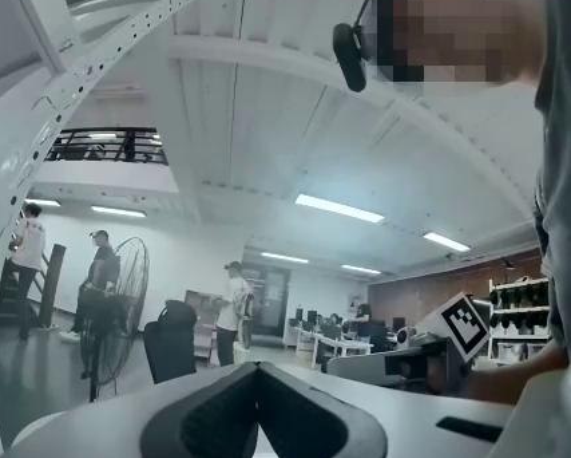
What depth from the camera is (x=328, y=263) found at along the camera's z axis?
497.8cm

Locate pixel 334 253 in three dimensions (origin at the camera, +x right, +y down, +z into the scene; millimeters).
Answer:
(1231, 593, 4961)

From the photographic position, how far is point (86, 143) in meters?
2.75

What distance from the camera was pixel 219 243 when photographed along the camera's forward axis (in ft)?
12.79

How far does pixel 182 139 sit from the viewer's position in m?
1.96

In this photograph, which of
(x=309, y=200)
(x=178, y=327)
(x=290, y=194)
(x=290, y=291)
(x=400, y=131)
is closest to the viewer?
(x=178, y=327)

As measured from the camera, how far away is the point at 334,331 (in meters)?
3.49

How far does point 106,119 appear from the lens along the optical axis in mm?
3889

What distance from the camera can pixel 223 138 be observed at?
7.026 ft

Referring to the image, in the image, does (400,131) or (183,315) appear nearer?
(183,315)

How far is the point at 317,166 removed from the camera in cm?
251.3

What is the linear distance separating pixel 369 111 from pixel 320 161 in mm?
821

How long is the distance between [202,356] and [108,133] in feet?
15.75

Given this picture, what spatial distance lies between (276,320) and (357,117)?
172.72 inches

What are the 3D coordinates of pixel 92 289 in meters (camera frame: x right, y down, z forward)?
(-0.936, 0.270, 0.687)

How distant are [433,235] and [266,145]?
9.195ft

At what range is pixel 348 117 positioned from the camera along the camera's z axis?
5.983 ft

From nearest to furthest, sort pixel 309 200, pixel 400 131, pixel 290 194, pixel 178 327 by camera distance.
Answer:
pixel 178 327 < pixel 400 131 < pixel 309 200 < pixel 290 194

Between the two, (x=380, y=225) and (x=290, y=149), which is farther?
(x=380, y=225)

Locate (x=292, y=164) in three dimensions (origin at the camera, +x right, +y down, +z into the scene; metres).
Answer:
(0.092, -0.805, 2.501)

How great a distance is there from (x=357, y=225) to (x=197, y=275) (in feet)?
10.46

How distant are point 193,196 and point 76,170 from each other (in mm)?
2268

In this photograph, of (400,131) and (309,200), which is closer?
(400,131)
